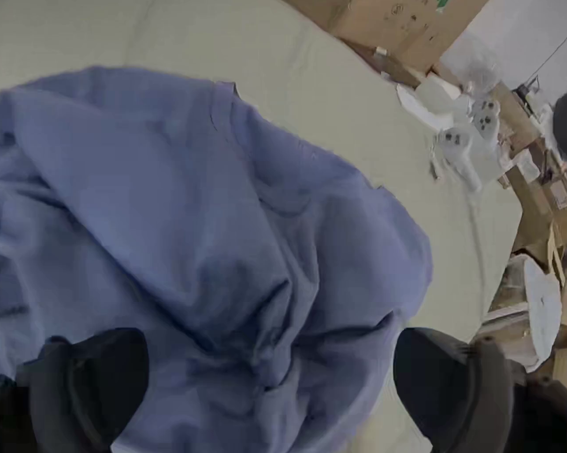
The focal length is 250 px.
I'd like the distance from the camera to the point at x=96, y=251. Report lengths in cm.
11 cm.
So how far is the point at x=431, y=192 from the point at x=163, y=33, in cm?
41 cm.
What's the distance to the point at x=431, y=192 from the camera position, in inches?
12 in.
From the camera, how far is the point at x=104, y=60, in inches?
7 in.
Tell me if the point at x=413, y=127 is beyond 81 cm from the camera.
No.
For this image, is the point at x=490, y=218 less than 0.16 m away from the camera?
No.
